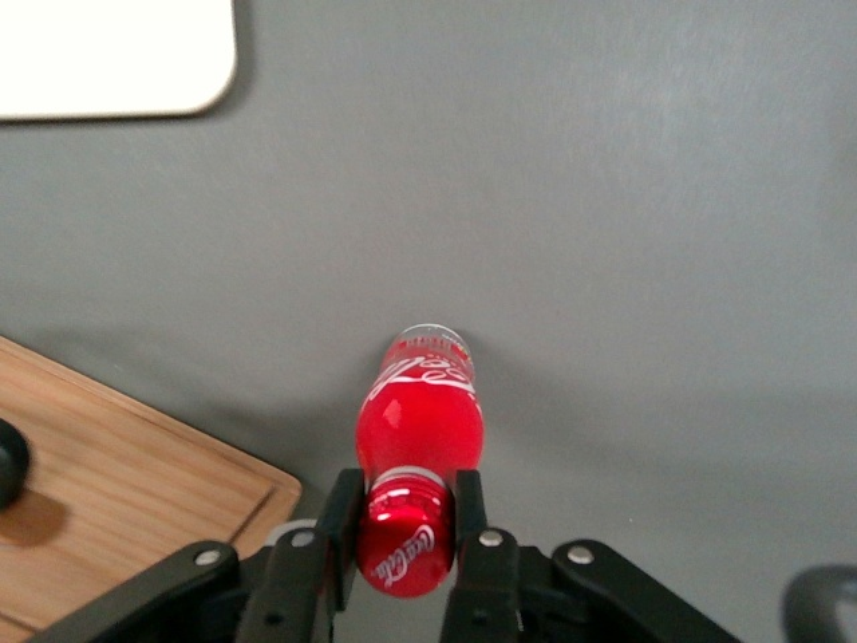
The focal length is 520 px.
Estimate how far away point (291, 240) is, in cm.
32.8
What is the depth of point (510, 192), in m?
0.321
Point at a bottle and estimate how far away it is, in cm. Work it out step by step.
Position in the image: (421, 429)
Endpoints: (359, 460), (477, 460)
Size in the image = 477 - 359 = 118 px
True size: about 4.3 cm
Depth = focal length * true size / size in the image = 520 * 4.3 / 118 = 18.9 cm
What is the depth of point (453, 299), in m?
0.332
